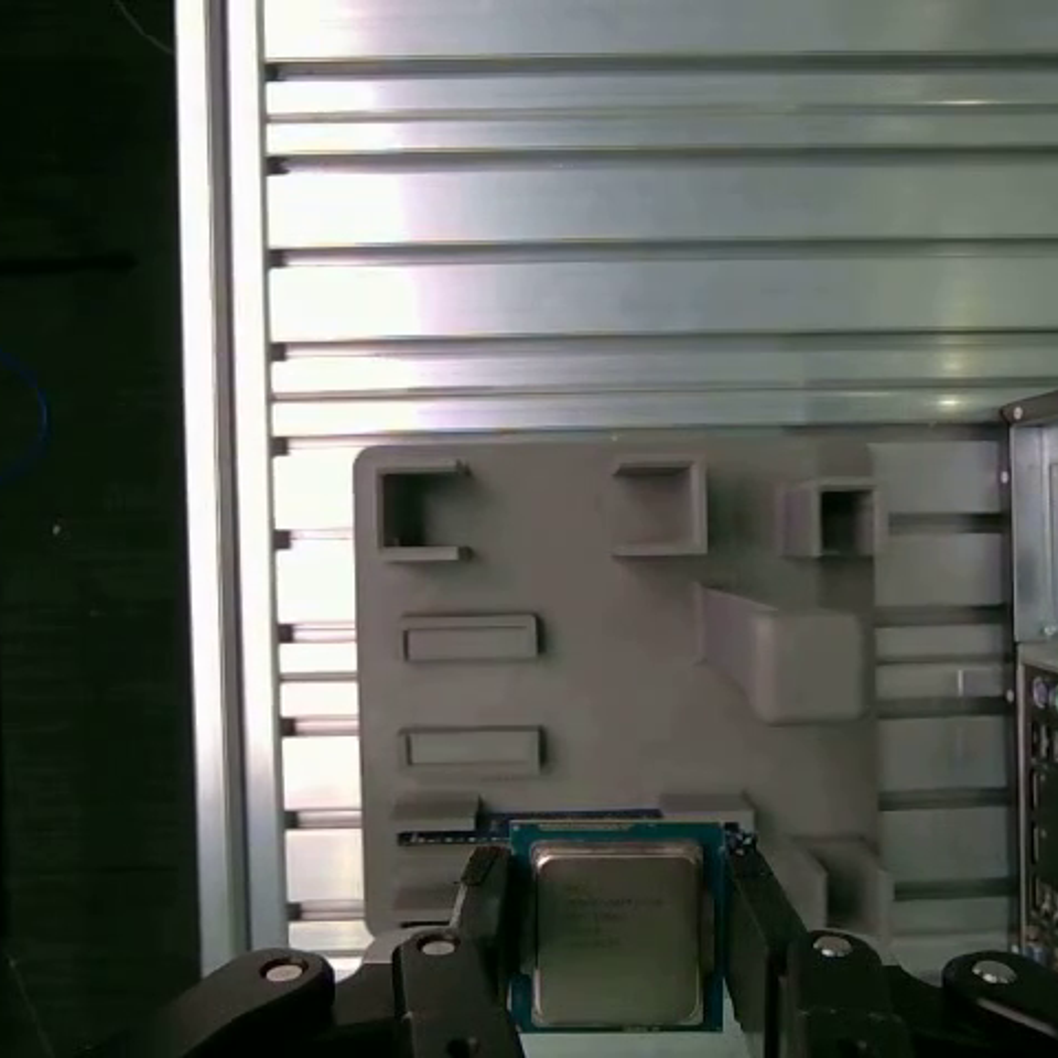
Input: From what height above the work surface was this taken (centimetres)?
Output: ~37.2 cm
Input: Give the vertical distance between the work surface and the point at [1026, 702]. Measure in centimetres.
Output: ~1.6 cm
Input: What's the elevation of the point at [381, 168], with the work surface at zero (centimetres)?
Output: ~0.0 cm
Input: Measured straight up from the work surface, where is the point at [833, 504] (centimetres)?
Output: ~2.0 cm
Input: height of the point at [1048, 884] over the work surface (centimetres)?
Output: ~2.7 cm
